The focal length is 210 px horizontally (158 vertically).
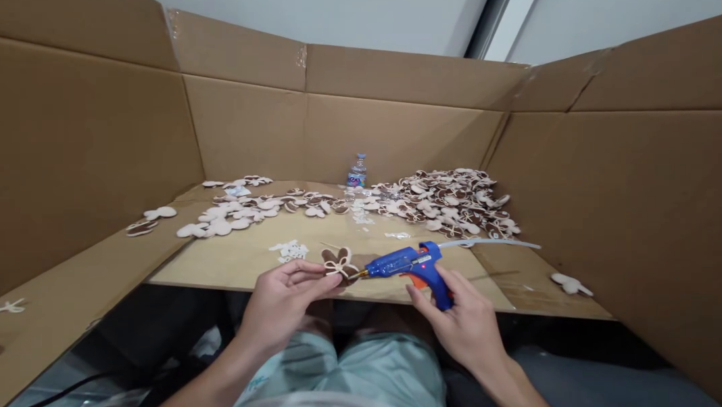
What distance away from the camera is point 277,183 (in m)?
0.815

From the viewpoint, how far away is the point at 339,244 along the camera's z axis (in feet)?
1.713

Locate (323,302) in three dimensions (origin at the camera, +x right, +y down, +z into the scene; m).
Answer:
(-0.111, 0.377, 0.646)

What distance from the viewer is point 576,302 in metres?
0.455

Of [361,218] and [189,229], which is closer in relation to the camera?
[189,229]

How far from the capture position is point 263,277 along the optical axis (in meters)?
0.245

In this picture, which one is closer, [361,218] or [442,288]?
[442,288]

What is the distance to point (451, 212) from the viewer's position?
68.2cm

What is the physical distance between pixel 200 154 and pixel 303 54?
0.550 meters

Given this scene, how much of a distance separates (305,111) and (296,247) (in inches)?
24.36

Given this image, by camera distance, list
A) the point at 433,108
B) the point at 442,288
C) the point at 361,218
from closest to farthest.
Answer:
1. the point at 442,288
2. the point at 361,218
3. the point at 433,108

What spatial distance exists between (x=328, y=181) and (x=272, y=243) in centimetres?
46.9

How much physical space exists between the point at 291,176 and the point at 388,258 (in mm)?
703

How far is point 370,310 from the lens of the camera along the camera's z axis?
62.1 centimetres

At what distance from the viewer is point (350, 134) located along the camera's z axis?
780 mm

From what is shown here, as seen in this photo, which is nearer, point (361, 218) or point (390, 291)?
point (390, 291)

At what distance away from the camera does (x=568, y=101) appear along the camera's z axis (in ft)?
1.747

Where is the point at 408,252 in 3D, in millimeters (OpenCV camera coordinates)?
(58, 80, 281)

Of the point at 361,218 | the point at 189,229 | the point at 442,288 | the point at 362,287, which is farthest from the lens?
the point at 361,218

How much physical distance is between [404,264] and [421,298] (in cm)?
5.1

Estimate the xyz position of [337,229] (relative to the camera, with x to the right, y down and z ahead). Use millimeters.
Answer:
(-66, 90, 580)

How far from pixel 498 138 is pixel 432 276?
2.500 ft

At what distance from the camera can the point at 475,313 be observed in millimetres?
245
